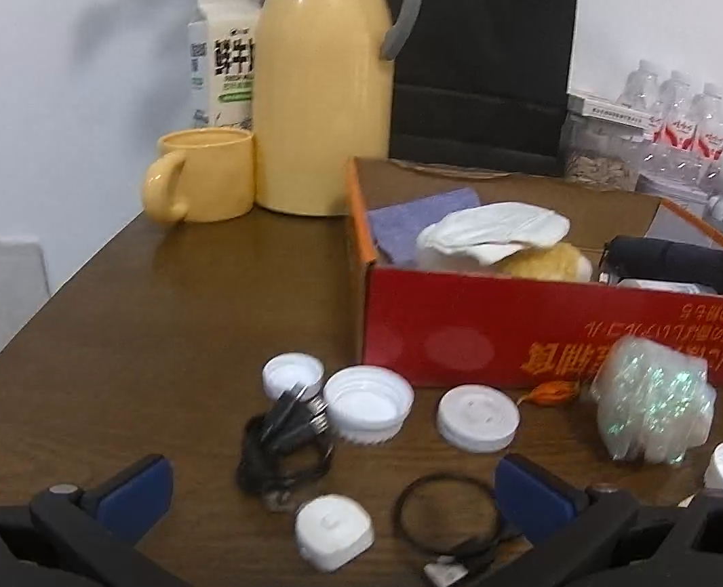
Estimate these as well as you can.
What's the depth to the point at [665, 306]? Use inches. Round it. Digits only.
10

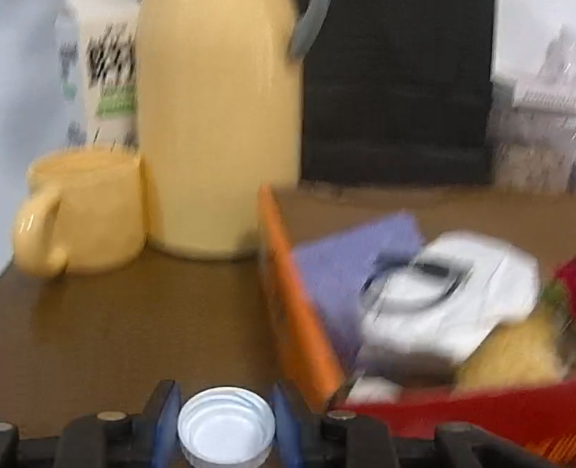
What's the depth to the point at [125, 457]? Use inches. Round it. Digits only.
4

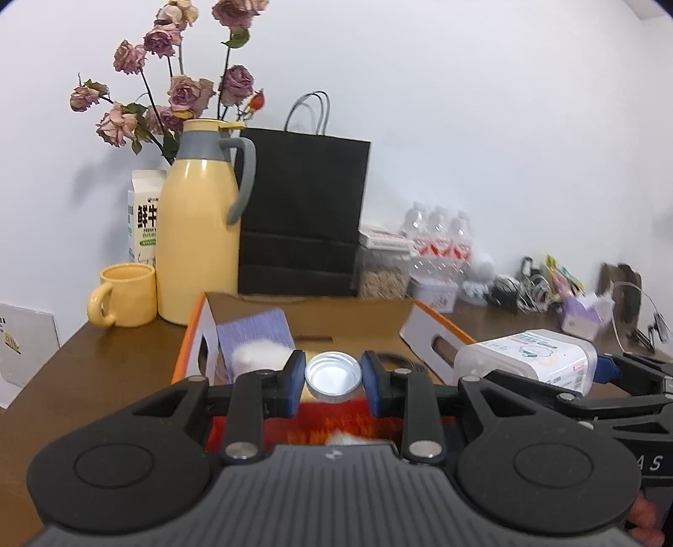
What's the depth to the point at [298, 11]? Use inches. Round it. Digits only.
21

